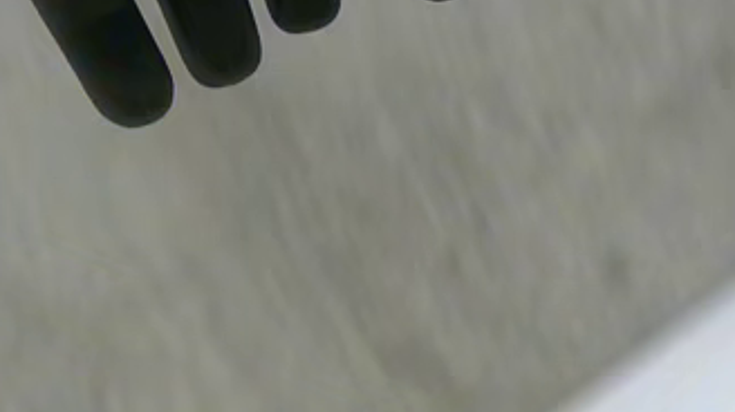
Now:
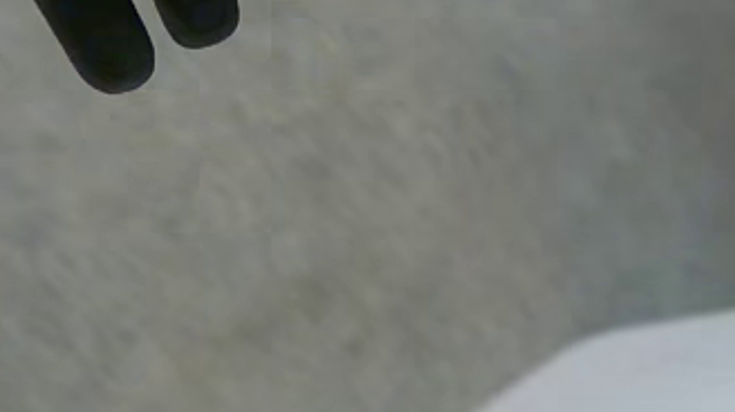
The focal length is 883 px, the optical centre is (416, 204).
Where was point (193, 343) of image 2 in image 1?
[624, 121]
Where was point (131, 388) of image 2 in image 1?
[577, 164]
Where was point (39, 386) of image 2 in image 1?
[505, 166]
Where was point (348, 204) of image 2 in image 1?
out of view
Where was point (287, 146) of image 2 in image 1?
out of view
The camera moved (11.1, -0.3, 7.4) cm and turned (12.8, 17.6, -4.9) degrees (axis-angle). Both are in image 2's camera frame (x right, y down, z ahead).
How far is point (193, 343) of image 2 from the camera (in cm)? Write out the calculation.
In image 1: (624, 121)
Lens distortion: small
Without the rotation = (624, 121) rotated by (-12.8, -17.6, 4.9) degrees = (346, 326)
Parallax in x = 346 - 193 = 153 px
Pixels from centre = 346 - 416 = -70 px
Depth = (focal length × move right - pixels from centre × move ahead) / parallax = (883 × 11.1 - (-70) × 7.4) / 153 = (9801.3 - (-518)) / 153 = 10319.3 / 153 = 67.4 cm
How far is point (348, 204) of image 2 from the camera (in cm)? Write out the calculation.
In image 1: out of view, so can't triangulate
Estimated depth ≈ 77.0 cm
